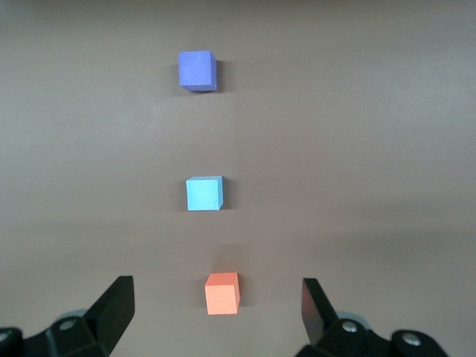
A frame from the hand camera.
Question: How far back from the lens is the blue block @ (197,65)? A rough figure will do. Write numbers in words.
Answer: twenty inches

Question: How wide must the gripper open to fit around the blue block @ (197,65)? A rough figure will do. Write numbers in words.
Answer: three inches

